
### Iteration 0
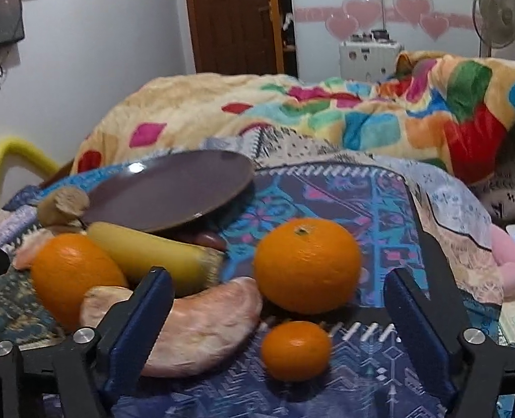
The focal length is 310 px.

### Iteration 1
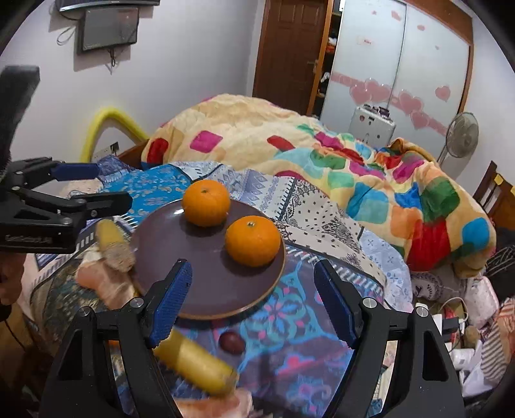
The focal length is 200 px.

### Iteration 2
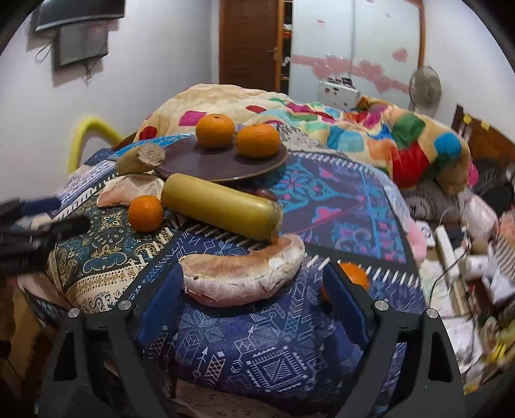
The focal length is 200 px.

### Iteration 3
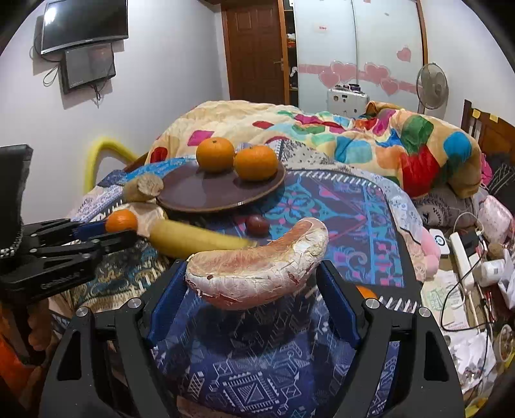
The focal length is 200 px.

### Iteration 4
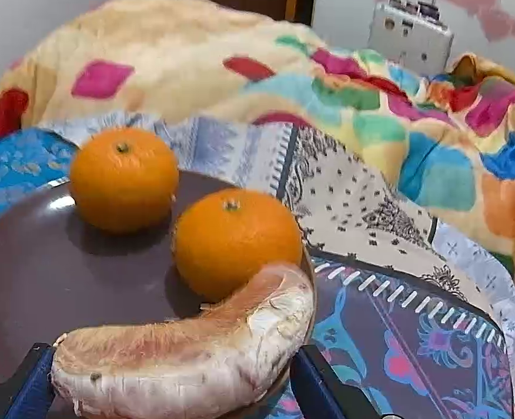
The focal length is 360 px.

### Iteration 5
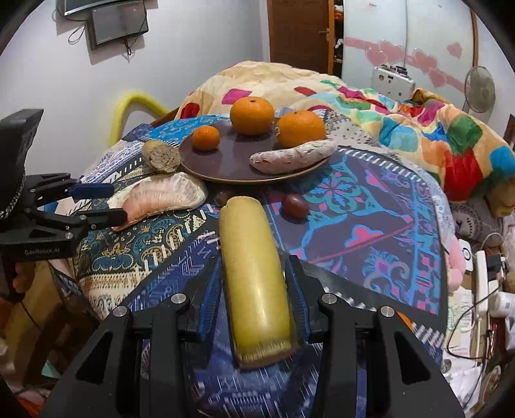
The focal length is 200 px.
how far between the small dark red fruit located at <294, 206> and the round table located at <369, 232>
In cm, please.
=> About 7 cm
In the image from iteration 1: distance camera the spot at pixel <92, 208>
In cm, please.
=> About 10 cm
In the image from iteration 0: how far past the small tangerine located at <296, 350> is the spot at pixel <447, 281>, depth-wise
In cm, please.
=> About 5 cm
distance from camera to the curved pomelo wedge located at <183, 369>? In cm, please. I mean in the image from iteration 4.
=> About 9 cm
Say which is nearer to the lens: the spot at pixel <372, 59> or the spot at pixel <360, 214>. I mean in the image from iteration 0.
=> The spot at pixel <360, 214>
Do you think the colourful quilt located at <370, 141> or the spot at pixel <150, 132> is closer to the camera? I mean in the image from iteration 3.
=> The colourful quilt located at <370, 141>
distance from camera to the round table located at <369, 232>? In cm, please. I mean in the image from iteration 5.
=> About 16 cm
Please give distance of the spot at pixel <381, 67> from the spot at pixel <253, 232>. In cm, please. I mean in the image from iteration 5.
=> About 183 cm
